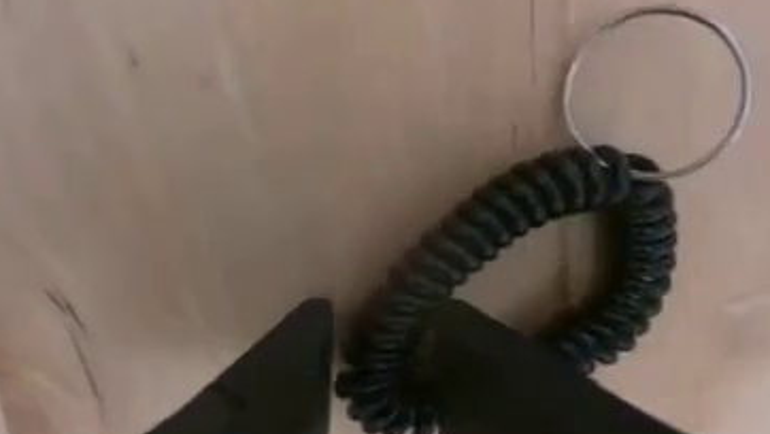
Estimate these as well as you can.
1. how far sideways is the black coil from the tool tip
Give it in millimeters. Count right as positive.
23
